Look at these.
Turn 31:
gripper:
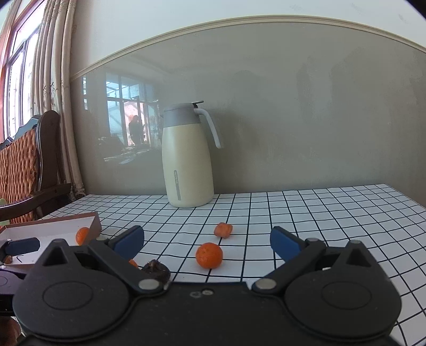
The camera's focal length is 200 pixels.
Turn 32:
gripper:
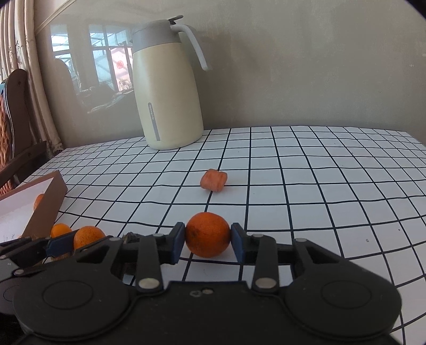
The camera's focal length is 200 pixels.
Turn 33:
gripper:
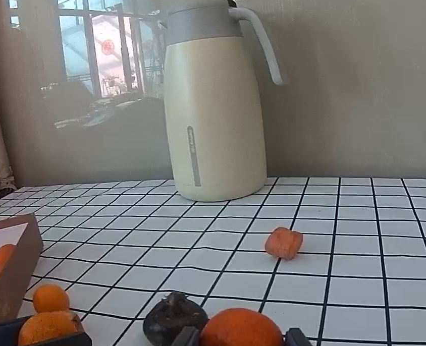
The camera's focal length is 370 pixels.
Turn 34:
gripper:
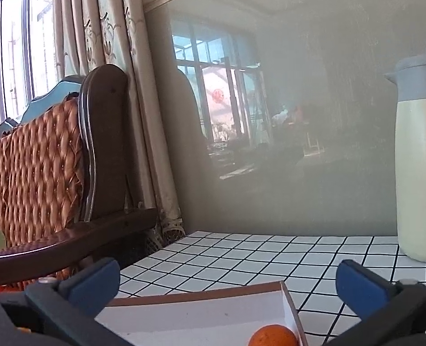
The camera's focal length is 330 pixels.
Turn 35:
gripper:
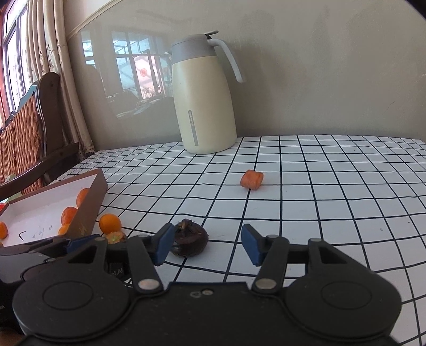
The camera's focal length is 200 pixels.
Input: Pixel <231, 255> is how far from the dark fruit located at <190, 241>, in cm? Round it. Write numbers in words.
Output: Four centimetres.
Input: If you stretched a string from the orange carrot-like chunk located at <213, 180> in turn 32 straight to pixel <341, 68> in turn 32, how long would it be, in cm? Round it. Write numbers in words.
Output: Forty-two centimetres.
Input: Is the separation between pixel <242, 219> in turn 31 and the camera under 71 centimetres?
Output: Yes.
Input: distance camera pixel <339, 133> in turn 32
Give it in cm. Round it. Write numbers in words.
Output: Thirty-six centimetres.
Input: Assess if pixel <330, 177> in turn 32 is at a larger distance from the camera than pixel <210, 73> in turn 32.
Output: No.
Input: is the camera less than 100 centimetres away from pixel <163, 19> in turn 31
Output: Yes.
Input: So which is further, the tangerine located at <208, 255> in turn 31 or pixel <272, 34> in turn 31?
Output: Pixel <272, 34> in turn 31.
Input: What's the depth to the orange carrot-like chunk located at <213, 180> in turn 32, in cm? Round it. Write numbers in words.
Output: Twenty-four centimetres.
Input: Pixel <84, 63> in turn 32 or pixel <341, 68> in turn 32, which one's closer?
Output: Pixel <341, 68> in turn 32.
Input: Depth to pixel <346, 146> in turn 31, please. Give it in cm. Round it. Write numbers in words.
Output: Fifty centimetres.
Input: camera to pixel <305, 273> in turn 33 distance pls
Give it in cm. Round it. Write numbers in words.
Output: Thirty centimetres.
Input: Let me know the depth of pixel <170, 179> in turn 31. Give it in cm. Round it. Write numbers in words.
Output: Fifty-one centimetres.
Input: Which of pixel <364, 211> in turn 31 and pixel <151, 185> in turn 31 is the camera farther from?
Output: Pixel <151, 185> in turn 31.
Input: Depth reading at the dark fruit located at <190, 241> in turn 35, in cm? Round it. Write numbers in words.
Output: Nineteen centimetres.
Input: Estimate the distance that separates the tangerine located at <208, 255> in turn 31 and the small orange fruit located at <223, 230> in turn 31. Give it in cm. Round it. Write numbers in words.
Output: Nine centimetres.
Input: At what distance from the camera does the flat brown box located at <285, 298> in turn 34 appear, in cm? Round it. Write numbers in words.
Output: Thirty centimetres.
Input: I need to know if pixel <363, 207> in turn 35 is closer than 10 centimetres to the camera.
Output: No.
